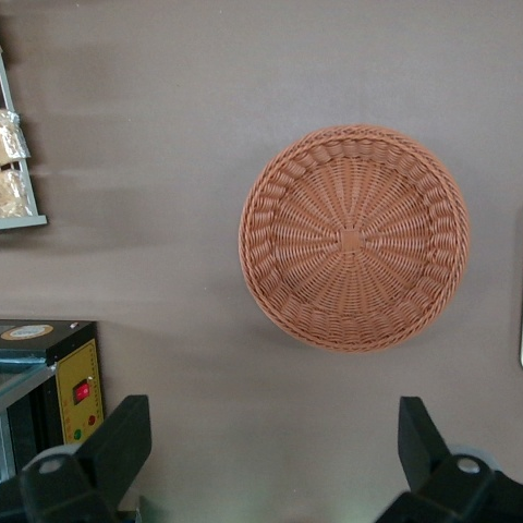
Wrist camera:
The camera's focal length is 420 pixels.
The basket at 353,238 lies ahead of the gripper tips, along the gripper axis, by 427mm.
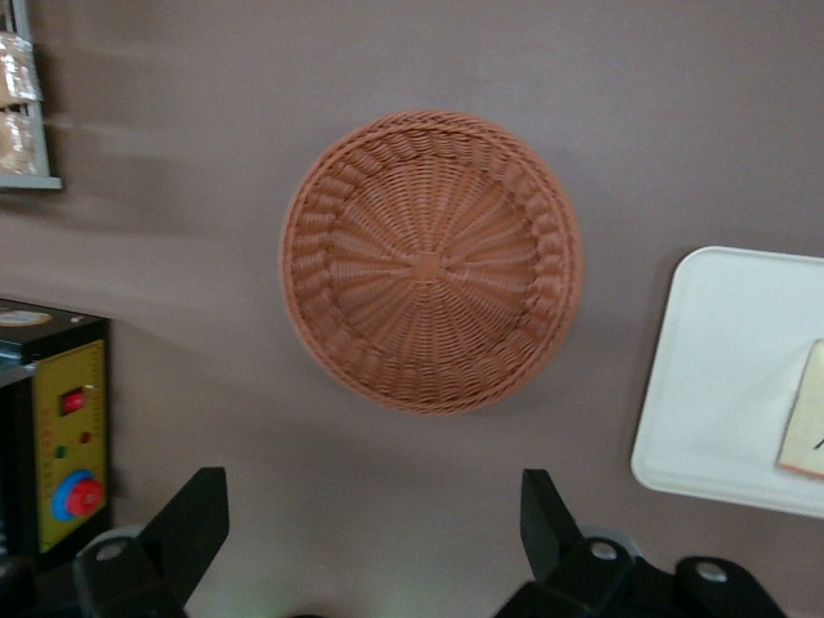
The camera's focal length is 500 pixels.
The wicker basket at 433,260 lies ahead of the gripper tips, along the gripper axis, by 370mm.
